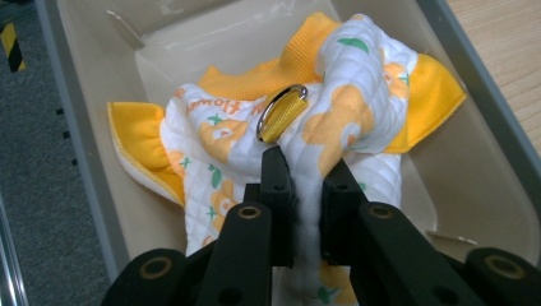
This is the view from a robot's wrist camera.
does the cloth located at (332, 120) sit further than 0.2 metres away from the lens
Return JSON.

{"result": false}

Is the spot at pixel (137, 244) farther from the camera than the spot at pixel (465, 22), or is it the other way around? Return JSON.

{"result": "spot at pixel (465, 22)"}

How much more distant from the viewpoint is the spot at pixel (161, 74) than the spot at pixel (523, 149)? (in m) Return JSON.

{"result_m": 0.105}

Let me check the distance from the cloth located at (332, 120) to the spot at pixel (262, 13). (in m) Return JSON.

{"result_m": 0.183}

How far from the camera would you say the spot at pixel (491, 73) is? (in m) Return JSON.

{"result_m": 0.219}

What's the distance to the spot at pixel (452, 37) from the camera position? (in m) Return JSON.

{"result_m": 0.134}

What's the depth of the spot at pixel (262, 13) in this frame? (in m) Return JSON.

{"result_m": 0.233}

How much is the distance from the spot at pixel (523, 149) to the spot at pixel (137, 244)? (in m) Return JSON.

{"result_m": 0.186}

